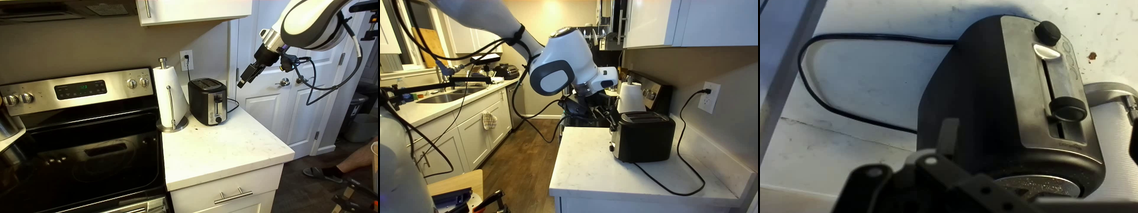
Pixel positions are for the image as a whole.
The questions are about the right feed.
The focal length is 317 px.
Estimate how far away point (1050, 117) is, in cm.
28.6
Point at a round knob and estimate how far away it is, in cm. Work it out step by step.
Location: (1047, 33)
Edge pixels: (1038, 24), (1057, 42)
Size in the image = sqrt((1057 - 1038)^2 + (42 - 24)^2) = 26 px
True size ≈ 2.7 cm
Distance from the camera = focal length * true size / size in the image = 317 * 2.7 / 26 = 32.9 cm
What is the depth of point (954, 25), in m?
0.376
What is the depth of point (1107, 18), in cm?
38.5
